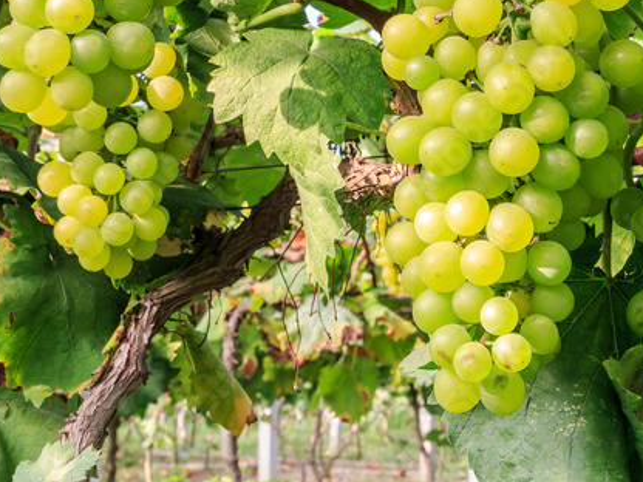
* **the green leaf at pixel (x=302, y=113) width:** 77 mm
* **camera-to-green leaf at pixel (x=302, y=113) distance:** 526 mm
